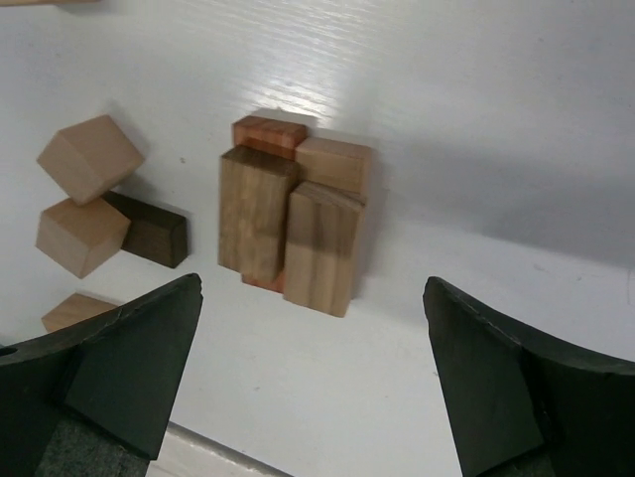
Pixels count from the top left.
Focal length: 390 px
side shift to align with the dark block at pixel column 157, row 233 ... 8.9 cm left
the brown wood block at pixel column 80, row 238 L/R ... left
the mid-brown rectangular wooden brick at pixel column 259, row 179 distance (gripper tips) ... 4.8 cm
